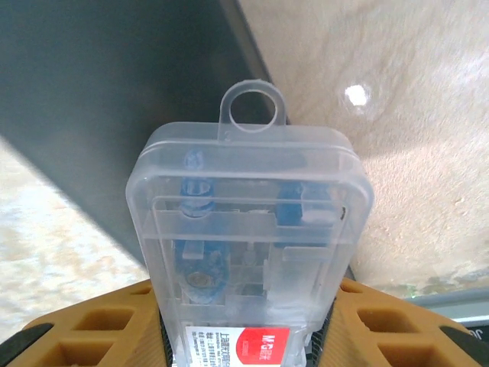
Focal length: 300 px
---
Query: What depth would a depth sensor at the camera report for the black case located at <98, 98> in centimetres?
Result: 7.1
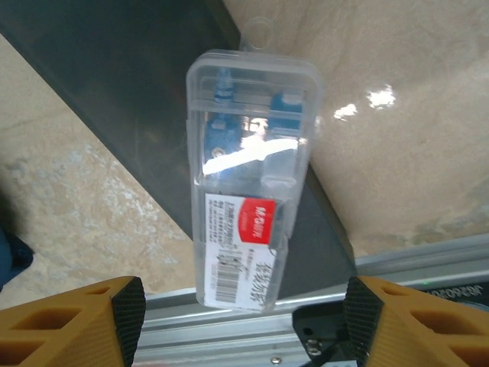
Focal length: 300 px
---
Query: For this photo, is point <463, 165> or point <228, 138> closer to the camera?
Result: point <228, 138>
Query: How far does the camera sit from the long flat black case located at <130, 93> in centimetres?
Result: 11.0
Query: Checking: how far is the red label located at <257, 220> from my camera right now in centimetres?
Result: 11.7
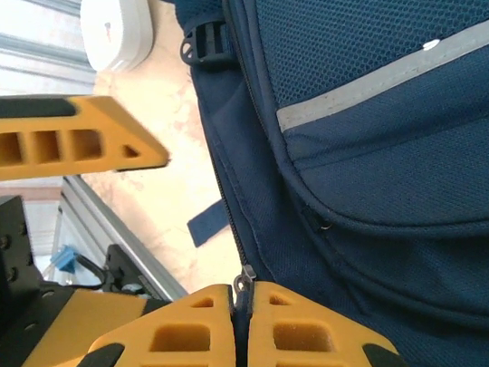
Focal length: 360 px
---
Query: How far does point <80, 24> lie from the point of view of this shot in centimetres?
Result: 52.2
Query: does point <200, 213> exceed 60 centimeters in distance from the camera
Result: No
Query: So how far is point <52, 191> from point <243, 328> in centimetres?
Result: 62.0
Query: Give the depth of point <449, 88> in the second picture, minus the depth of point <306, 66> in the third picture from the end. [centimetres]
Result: 3.3
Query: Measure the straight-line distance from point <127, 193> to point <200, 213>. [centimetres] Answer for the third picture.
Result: 14.6
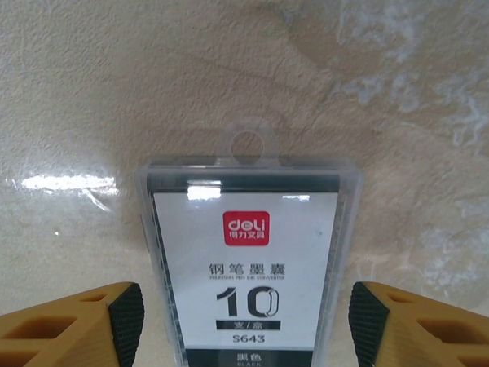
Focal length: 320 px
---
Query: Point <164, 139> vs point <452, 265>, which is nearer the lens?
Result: point <164, 139>
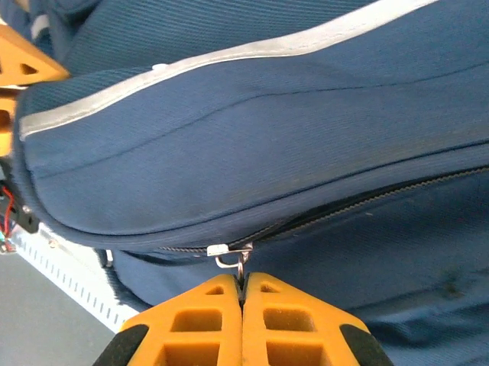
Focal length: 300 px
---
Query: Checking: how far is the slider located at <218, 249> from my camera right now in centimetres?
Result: 10.0
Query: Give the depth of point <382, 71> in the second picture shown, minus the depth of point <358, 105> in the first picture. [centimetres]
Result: 2.3
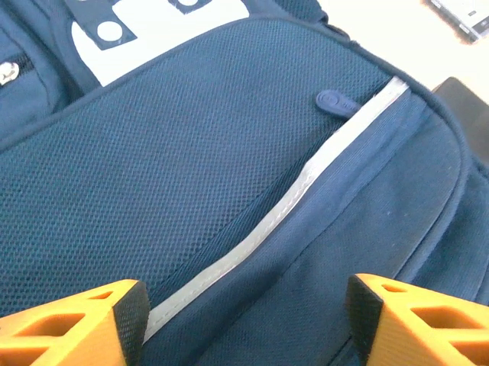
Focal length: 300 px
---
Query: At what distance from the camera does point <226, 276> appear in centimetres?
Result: 12.0
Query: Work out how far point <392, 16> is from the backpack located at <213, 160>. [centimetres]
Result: 33.6
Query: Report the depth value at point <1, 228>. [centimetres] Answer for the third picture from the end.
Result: 9.9
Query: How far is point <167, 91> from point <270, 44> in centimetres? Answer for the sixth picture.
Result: 7.0
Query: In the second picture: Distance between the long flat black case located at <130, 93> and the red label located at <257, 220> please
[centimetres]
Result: 6.8
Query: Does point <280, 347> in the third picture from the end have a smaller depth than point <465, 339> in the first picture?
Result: No
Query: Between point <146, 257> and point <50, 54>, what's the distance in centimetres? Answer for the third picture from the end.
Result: 6.3
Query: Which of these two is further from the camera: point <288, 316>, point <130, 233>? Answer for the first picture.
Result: point <130, 233>
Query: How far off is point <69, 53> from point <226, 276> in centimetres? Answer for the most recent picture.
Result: 15.5
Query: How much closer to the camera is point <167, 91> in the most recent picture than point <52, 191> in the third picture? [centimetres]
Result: 44.7
